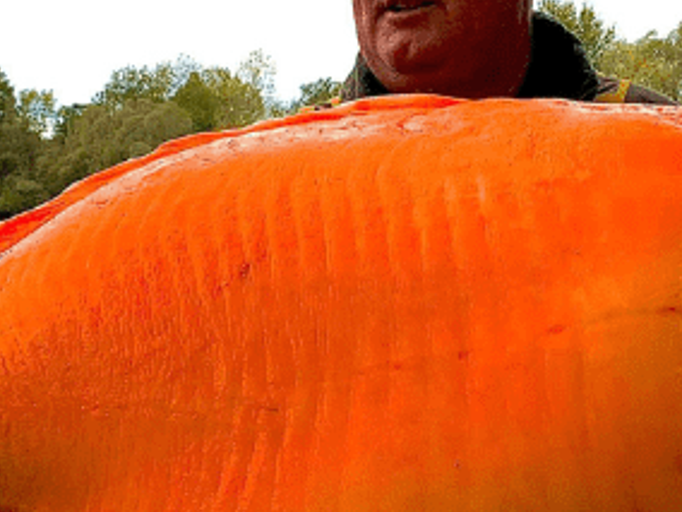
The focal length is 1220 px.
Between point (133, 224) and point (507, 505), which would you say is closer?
point (507, 505)

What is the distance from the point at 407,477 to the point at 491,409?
0.14m

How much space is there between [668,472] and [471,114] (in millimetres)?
573

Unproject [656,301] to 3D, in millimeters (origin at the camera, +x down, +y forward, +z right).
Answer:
(58, 1535, 404)

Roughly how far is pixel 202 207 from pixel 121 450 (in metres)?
0.37

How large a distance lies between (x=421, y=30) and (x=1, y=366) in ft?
5.71

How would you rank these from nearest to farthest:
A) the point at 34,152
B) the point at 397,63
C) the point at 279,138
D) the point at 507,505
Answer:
1. the point at 507,505
2. the point at 279,138
3. the point at 397,63
4. the point at 34,152

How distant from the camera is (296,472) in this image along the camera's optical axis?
1.61 meters

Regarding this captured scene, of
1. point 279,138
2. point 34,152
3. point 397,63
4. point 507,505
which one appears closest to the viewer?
point 507,505

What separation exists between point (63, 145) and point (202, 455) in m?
66.3

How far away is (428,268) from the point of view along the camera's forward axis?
5.27 feet

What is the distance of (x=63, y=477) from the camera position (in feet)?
5.91

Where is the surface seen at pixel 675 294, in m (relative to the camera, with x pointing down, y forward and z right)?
(0.05, 1.54, 0.43)

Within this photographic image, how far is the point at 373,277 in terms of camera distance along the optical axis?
1.63m

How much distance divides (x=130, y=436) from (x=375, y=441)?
1.28 feet

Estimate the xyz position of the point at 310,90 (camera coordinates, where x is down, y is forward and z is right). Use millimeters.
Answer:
(-7634, 57323, -1342)

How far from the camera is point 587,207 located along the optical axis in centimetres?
160

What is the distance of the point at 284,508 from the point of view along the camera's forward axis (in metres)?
1.61

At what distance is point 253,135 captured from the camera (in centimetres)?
184

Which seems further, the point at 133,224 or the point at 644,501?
the point at 133,224

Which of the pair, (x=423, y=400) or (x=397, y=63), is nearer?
(x=423, y=400)

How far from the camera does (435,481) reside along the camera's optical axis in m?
1.53

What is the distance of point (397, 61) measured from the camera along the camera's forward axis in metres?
3.27
